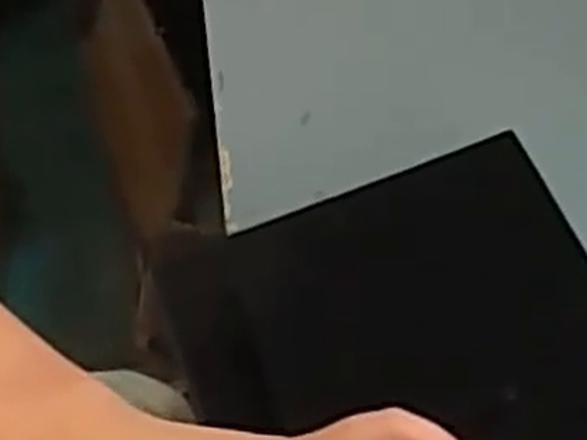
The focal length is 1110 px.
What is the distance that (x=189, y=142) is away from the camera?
901 millimetres

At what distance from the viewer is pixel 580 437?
0.42 meters

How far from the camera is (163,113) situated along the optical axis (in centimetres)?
91.4

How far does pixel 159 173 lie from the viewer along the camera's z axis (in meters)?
0.94

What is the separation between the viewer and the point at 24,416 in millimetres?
314

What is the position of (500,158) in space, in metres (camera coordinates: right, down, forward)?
(0.088, -0.027, 0.471)

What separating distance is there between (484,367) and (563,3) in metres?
0.24

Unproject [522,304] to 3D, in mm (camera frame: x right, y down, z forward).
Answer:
(90, 33, 437)

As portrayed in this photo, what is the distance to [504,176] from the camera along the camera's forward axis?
464 mm

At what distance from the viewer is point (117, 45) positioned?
42.03 inches

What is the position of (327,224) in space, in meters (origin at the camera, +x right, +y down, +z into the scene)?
(0.014, 0.001, 0.461)

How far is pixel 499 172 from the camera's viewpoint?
0.47m

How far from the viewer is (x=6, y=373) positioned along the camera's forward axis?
33.0 cm
